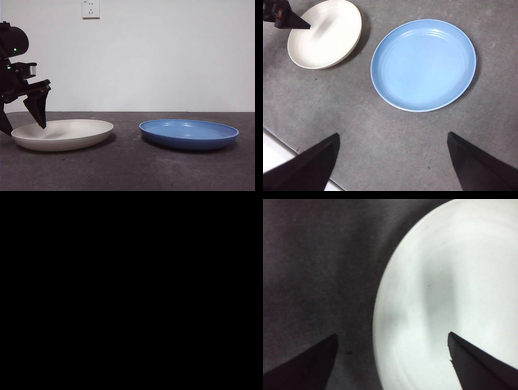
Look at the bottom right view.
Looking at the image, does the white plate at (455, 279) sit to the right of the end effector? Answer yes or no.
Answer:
Yes
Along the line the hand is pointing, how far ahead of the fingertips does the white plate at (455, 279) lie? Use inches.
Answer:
1.9
